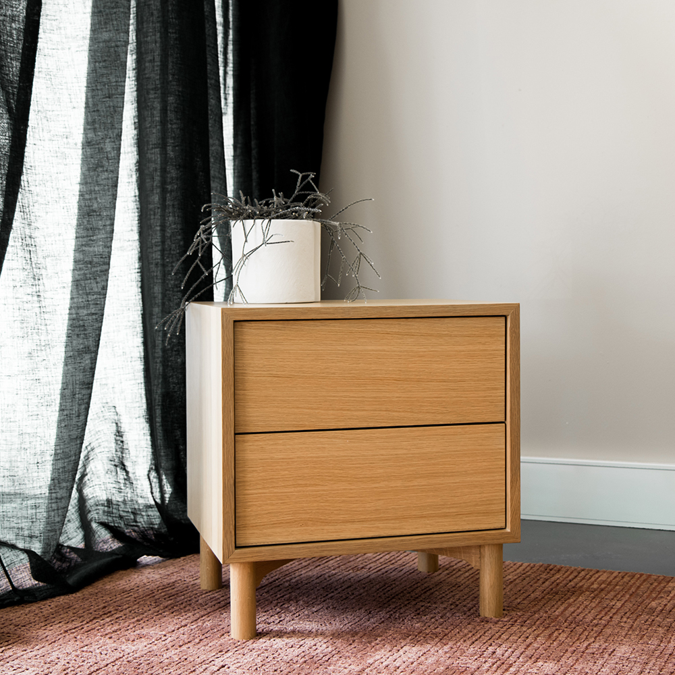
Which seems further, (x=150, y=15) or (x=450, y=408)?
(x=150, y=15)

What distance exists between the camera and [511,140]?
1878mm

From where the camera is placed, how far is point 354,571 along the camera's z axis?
1488 mm

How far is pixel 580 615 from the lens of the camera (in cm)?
126

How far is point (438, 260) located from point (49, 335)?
97 cm

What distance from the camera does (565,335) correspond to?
6.11ft

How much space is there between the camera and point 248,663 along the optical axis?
1.09 meters

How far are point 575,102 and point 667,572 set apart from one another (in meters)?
1.06

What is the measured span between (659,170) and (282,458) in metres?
1.17

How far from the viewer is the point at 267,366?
3.76 ft

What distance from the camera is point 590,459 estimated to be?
1.85 metres

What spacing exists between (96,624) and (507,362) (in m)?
0.77

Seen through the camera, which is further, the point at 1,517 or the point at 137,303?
the point at 137,303

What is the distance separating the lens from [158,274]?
1578mm

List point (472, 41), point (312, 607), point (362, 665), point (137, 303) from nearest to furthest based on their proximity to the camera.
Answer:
point (362, 665)
point (312, 607)
point (137, 303)
point (472, 41)

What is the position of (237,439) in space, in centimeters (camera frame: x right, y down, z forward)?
(-15, 15, 114)

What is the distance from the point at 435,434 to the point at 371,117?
3.51 feet

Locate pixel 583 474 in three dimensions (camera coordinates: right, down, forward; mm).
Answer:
(586, 327, 1842)

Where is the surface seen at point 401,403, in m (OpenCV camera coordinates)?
(0.10, 0.10, 1.20)

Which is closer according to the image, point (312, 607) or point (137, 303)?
point (312, 607)

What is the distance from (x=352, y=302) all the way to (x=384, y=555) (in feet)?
1.89

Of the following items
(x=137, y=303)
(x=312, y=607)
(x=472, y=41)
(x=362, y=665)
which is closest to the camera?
(x=362, y=665)

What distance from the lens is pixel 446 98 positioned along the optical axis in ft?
6.32
